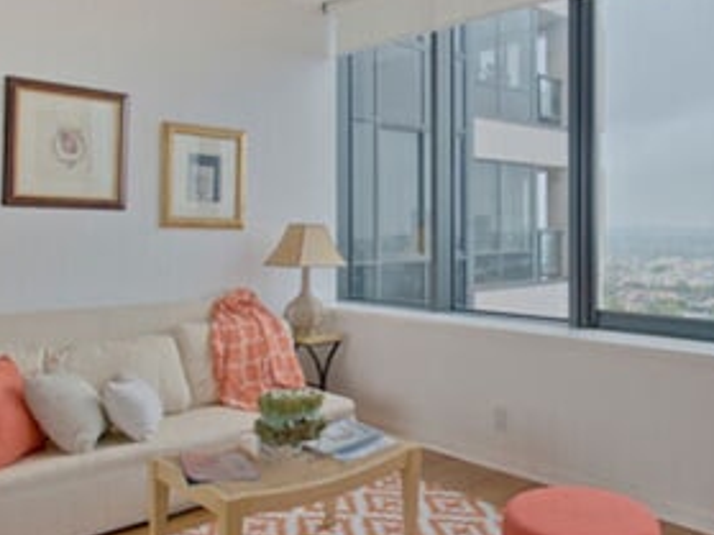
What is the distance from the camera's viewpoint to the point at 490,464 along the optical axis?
387cm

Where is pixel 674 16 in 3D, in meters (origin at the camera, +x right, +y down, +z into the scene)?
(1.52, -1.20, 3.26)

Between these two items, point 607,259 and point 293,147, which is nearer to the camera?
point 607,259

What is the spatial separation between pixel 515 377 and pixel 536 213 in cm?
96

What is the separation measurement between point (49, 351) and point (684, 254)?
9.66ft

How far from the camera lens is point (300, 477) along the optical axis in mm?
2581

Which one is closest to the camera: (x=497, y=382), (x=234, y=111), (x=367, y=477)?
(x=367, y=477)

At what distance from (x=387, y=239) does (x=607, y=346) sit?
6.67ft

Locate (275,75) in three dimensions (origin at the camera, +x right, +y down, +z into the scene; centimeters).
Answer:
(-50, -124, 474)

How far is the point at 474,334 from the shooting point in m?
3.91

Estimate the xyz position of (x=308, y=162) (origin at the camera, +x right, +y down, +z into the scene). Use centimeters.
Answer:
(-29, -71, 495)

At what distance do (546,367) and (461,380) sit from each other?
0.57 m

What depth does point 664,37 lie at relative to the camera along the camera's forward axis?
3.31 meters

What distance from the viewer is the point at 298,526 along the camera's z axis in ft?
10.6

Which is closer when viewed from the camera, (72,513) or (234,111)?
(72,513)

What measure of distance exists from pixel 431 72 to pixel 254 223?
146 centimetres

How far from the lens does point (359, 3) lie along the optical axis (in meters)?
4.67

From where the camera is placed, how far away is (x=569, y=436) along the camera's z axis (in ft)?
11.4

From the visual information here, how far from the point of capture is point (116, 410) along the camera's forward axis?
3340 mm

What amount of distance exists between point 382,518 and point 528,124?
2236mm

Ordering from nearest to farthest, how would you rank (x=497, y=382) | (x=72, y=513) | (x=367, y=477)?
(x=367, y=477)
(x=72, y=513)
(x=497, y=382)

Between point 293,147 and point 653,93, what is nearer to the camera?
point 653,93

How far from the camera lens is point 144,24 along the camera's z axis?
420 centimetres
